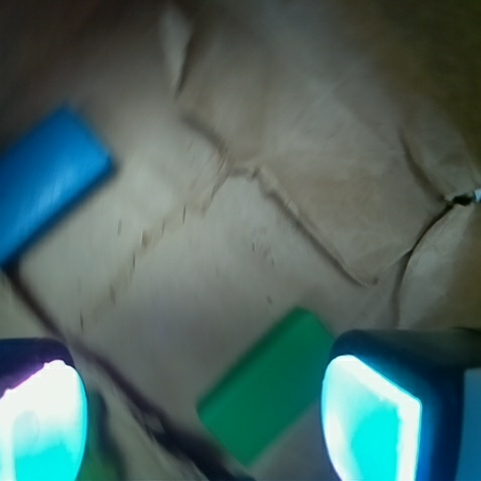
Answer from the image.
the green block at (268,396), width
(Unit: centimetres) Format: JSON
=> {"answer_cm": 3.4}
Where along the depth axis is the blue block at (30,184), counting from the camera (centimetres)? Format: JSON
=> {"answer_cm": 12.8}
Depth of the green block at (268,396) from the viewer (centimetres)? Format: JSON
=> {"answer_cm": 13.4}
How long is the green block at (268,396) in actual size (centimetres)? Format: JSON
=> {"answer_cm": 6.4}
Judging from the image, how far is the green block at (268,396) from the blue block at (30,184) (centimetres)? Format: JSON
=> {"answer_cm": 12.8}
